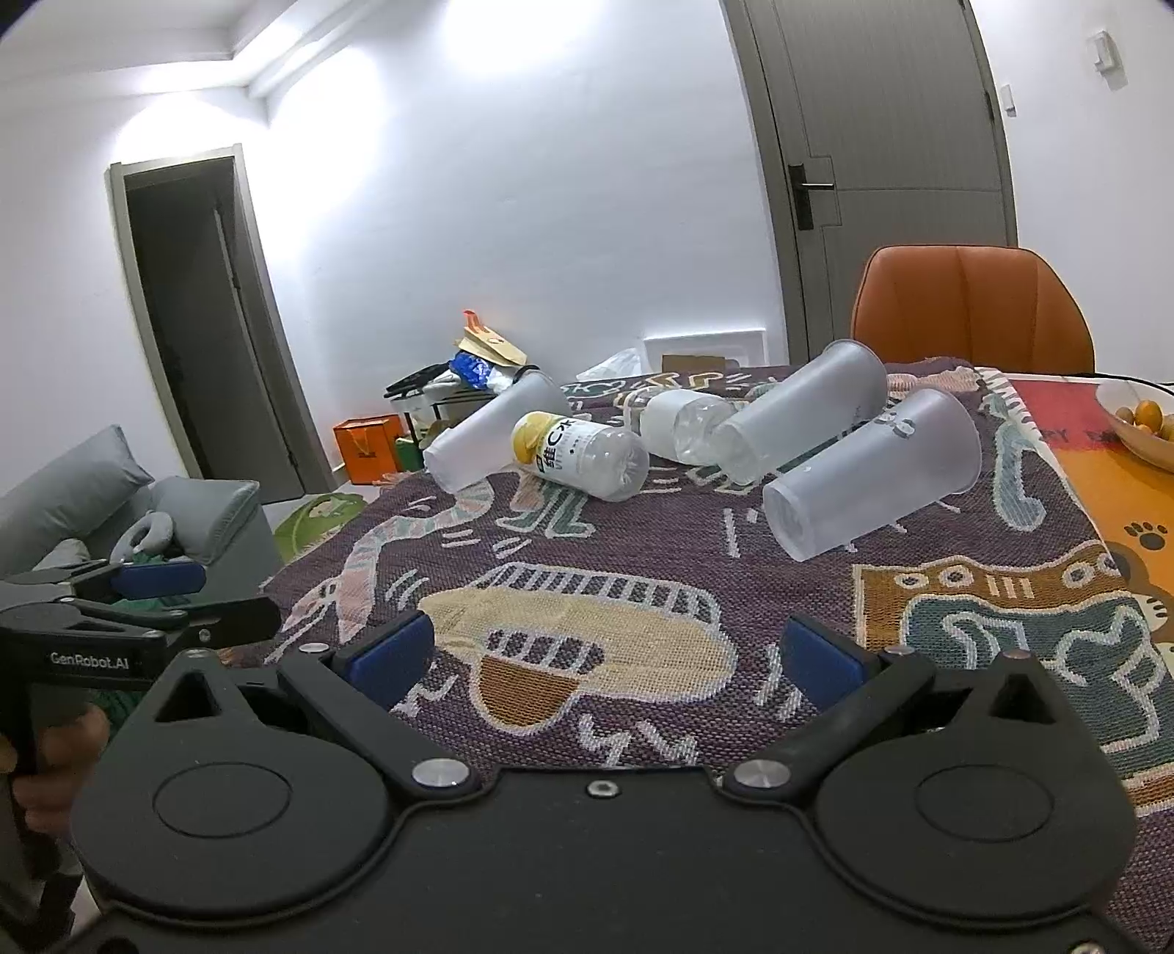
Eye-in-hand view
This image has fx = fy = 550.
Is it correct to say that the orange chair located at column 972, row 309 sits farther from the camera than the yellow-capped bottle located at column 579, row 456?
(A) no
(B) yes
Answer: B
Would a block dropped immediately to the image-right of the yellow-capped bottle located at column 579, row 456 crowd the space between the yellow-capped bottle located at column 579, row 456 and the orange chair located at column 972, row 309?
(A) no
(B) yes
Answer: B
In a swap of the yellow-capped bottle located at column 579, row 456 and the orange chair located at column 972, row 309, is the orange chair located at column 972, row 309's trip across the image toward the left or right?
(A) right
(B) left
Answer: B
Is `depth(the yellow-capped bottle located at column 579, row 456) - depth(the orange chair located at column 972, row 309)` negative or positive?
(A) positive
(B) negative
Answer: B
